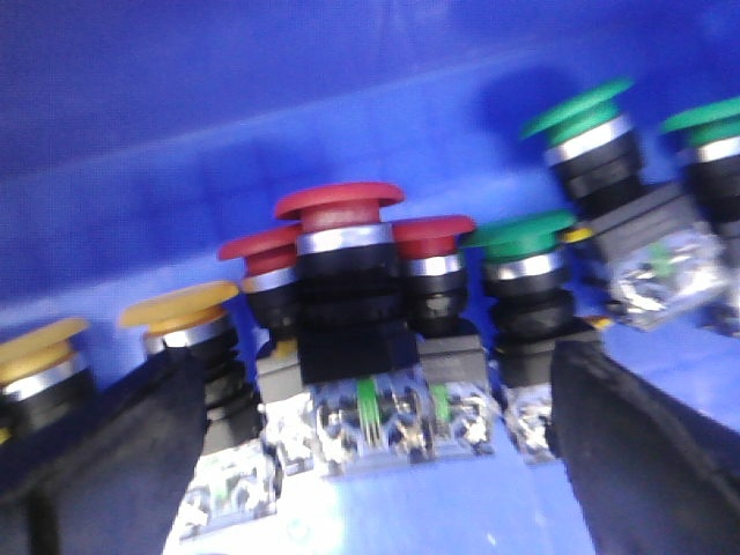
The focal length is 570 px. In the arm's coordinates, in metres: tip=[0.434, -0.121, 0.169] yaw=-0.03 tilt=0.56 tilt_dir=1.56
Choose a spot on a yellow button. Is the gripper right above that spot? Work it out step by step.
Yellow button: at (27, 355)
Where the gripper would land: (366, 406)
Error right in the image: about -0.098 m
Error up in the image: about 0.011 m
Image right, in the arm's axes = (cos(yaw), sin(yaw)) = (cos(-0.03), sin(-0.03)) = (1.000, -0.030)
Image up, in the arm's axes = (-sin(yaw), cos(yaw)) = (0.030, 1.000)
Move = error right * image right + error up * image up = -0.098 * (1.000, -0.030) + 0.011 * (0.030, 1.000) = (-0.098, 0.014) m
Target = tip + move = (0.434, -0.121) + (-0.098, 0.014) = (0.336, -0.107) m
Length of the move = sqrt((-0.098)^2 + 0.014^2) = 0.099 m
Lined up (within 0.02 m)? 0.099 >= 0.02, so no
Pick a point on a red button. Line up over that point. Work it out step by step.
Red button: at (422, 237)
Where the gripper would land: (366, 406)
Error right in the image: about 0.015 m
Error up in the image: about 0.048 m
Image right, in the arm's axes = (cos(yaw), sin(yaw)) = (cos(-0.03), sin(-0.03)) = (1.000, -0.030)
Image up, in the arm's axes = (-sin(yaw), cos(yaw)) = (0.030, 1.000)
Move = error right * image right + error up * image up = 0.015 * (1.000, -0.030) + 0.048 * (0.030, 1.000) = (0.016, 0.048) m
Target = tip + move = (0.434, -0.121) + (0.016, 0.048) = (0.450, -0.073) m
Length of the move = sqrt(0.016^2 + 0.048^2) = 0.051 m
Lined up already (within 0.02 m)? 0.051 >= 0.02, so no
